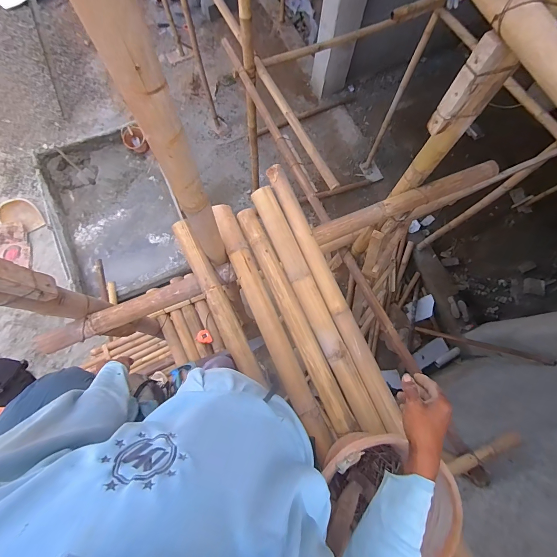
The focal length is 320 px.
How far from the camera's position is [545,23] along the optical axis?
1.628 feet

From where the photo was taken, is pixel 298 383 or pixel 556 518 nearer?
pixel 298 383

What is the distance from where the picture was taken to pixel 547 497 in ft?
4.123

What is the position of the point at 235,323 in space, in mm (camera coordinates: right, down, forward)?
(-118, 124, 875)

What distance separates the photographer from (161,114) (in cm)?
40.0

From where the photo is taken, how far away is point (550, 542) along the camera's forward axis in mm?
1059

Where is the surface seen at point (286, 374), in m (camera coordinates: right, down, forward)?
(0.020, 0.253, 0.839)

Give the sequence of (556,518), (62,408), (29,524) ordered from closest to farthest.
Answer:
(29,524), (62,408), (556,518)

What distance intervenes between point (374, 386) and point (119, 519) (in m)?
0.747

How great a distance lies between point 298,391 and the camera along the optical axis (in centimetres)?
82.9

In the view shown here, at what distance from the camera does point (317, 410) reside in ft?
2.691

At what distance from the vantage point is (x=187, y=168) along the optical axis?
0.528m

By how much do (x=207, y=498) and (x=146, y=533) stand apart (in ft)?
0.169

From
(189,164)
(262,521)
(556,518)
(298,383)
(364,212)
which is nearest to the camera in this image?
(262,521)

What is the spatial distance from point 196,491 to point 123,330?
1.054 meters

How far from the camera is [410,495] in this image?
0.439 metres

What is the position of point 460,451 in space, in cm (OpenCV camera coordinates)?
(84.4, 80.3, 147.3)

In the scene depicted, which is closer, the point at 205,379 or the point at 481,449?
the point at 205,379

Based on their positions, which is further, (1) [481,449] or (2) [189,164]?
(1) [481,449]

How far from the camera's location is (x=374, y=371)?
0.847 meters

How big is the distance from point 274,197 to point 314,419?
0.621m

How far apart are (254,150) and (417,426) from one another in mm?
2578
